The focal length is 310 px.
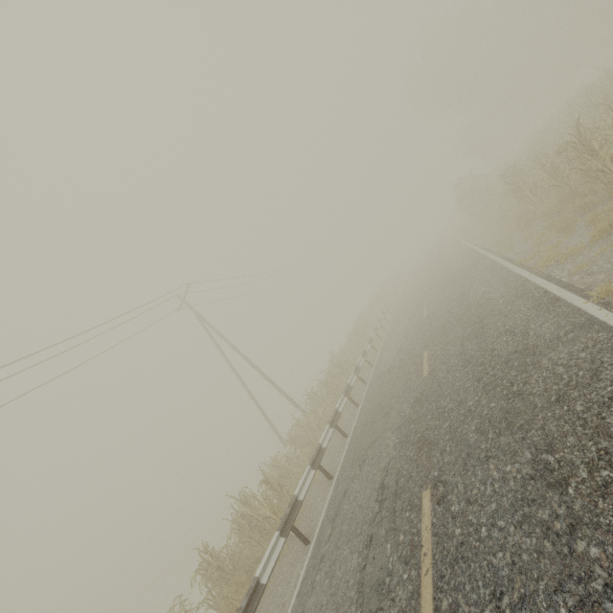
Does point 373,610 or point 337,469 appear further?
point 337,469

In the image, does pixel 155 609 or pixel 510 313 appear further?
pixel 155 609

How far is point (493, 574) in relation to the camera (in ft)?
10.3

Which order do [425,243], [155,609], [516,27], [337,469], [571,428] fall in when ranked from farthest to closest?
[425,243]
[516,27]
[155,609]
[337,469]
[571,428]

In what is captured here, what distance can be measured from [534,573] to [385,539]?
8.32ft

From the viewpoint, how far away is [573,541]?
9.21 feet

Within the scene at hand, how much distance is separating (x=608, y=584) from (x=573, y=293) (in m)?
5.19

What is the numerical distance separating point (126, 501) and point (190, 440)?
23.2m

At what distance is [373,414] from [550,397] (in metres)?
6.25

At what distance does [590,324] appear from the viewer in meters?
4.90

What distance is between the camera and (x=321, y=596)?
207 inches

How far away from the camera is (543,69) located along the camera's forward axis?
29891 millimetres

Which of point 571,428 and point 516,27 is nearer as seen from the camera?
point 571,428

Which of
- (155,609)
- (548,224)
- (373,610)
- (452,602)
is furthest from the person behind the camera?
(155,609)

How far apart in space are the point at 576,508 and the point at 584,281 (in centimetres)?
506

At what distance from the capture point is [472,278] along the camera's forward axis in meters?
12.5

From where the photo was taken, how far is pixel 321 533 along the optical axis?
275 inches

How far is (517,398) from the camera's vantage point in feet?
16.0

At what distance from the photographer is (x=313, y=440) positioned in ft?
46.3

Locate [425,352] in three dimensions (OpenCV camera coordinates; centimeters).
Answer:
(393, 153, 1009)
